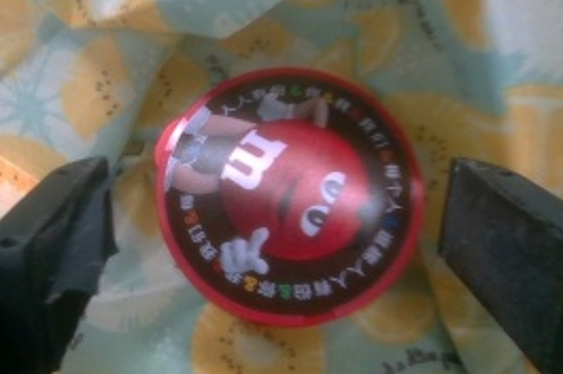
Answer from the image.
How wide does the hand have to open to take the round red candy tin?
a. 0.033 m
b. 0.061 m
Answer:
b. 0.061 m
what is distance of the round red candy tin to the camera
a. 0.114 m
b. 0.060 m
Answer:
a. 0.114 m
